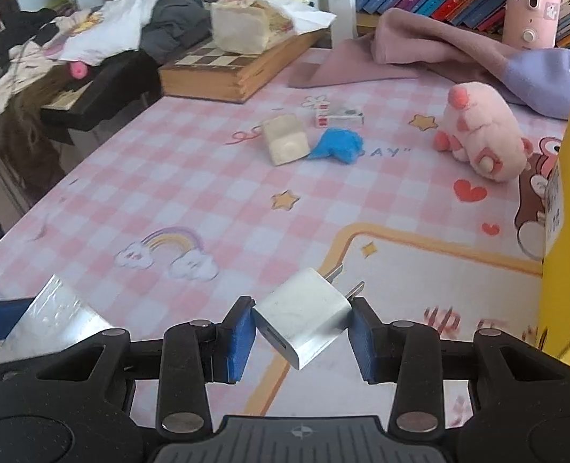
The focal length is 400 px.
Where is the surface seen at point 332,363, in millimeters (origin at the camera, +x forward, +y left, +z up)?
(258, -31, -90)

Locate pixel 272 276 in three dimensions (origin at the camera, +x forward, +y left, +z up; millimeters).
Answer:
(316, 10, -36)

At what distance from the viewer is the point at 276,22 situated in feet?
1.559

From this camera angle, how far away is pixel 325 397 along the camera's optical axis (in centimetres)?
24.3

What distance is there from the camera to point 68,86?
64.4 cm

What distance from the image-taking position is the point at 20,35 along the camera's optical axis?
71.9 cm

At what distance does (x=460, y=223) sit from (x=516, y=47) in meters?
0.350

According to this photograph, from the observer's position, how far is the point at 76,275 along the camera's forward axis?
1.119 feet

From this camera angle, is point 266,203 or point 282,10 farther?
point 282,10

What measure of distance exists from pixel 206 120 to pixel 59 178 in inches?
16.94

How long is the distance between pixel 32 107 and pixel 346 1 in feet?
1.980

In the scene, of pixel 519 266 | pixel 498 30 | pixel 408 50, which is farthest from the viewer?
pixel 498 30

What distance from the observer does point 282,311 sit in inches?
5.23

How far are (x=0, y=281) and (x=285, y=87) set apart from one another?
44.3cm

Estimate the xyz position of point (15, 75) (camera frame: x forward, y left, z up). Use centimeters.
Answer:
(65.6, 57.5, 32.1)

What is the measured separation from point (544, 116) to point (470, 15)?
23.2 centimetres

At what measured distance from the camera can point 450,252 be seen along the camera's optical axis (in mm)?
307

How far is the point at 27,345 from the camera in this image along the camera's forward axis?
5.00 inches

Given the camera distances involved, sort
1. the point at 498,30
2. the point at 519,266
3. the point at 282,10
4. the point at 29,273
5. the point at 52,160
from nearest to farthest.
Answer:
1. the point at 519,266
2. the point at 29,273
3. the point at 282,10
4. the point at 498,30
5. the point at 52,160

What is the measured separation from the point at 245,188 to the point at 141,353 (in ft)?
1.033

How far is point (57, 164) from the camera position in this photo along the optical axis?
2.351ft

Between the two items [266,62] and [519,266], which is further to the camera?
[266,62]

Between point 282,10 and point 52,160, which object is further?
point 52,160
